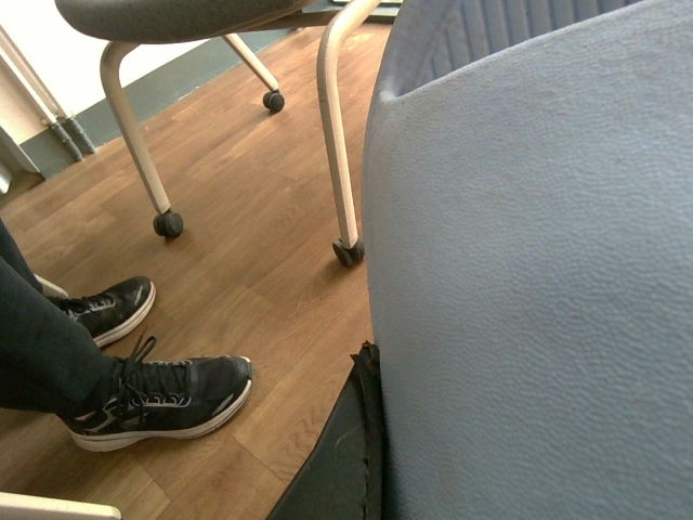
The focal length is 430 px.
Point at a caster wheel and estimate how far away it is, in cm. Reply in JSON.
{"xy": [169, 222], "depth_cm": 88.2}
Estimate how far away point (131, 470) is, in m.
0.597
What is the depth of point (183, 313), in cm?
77.2
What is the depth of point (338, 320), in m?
0.682
